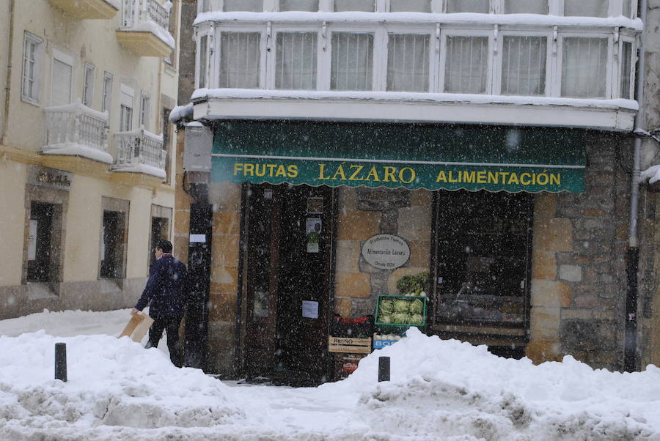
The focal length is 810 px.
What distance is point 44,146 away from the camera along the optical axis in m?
19.0

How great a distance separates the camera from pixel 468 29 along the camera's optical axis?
11070 mm

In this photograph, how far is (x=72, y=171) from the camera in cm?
2055

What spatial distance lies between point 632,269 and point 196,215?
6.12 metres

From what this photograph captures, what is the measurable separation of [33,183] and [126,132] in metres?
4.52

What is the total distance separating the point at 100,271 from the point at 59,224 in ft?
11.0

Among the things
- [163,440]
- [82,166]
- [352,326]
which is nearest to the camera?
[163,440]

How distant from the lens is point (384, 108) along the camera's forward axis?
10.9 m

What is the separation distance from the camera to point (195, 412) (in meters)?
7.07

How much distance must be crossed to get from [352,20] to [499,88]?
2198 millimetres

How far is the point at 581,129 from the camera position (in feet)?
35.9

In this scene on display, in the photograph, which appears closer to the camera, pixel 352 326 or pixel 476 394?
pixel 476 394

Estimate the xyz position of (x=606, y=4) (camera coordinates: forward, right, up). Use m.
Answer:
(11.04, 3.74, 2.93)

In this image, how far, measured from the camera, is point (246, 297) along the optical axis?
12.1 metres

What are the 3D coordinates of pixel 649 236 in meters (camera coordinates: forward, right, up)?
(11.32, 4.44, -0.23)

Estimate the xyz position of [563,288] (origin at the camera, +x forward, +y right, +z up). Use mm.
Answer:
(11367, 3262, -947)

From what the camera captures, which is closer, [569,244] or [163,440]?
[163,440]

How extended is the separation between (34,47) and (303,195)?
10000 mm

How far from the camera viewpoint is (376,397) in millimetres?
7570

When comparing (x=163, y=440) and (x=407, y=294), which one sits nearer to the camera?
(x=163, y=440)

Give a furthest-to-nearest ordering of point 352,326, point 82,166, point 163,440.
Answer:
1. point 82,166
2. point 352,326
3. point 163,440

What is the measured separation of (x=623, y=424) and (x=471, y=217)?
202 inches

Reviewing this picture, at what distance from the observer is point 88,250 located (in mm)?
21578
